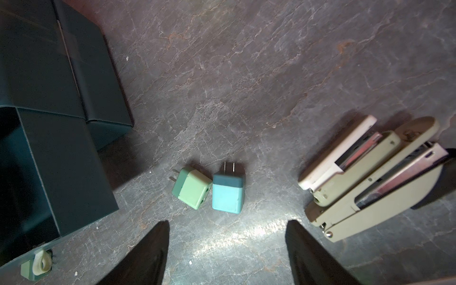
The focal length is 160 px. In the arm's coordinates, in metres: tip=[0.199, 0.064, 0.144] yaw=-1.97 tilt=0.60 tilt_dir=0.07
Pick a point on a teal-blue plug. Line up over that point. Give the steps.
Teal-blue plug: at (228, 192)
Spot straight below the gripper: (254, 185)
Error right in the picture: about -0.030 m
Error up in the picture: about -0.006 m
Picture right, in the arm's axes = (cos(yaw), sin(yaw)) = (cos(-1.97), sin(-1.97)) = (-0.389, -0.921)
Picture up, in the arm's axes = (-sin(yaw), cos(yaw)) = (0.921, -0.389)
Move = error right * picture right + error up * picture up = -0.030 * (-0.389, -0.921) + (-0.006) * (0.921, -0.389) = (0.006, 0.030) m
Target = tip + move = (0.199, 0.064) + (0.006, 0.030) = (0.205, 0.094) m
Length of the move = sqrt(0.006^2 + 0.030^2) = 0.031 m
Lined up before moving (within 0.02 m)? 0.031 >= 0.02, so no
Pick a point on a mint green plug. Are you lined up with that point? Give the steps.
Mint green plug: at (192, 187)
Spot straight below the gripper: (254, 185)
Error right in the picture: about -0.082 m
Error up in the picture: about -0.003 m
Picture right, in the arm's axes = (cos(yaw), sin(yaw)) = (cos(-1.97), sin(-1.97)) = (-0.389, -0.921)
Picture up, in the arm's axes = (-sin(yaw), cos(yaw)) = (0.921, -0.389)
Move = error right * picture right + error up * picture up = -0.082 * (-0.389, -0.921) + (-0.003) * (0.921, -0.389) = (0.029, 0.077) m
Target = tip + move = (0.199, 0.064) + (0.029, 0.077) = (0.228, 0.141) m
Length of the move = sqrt(0.029^2 + 0.077^2) = 0.082 m
Lined up (within 0.02 m)? 0.082 >= 0.02, so no
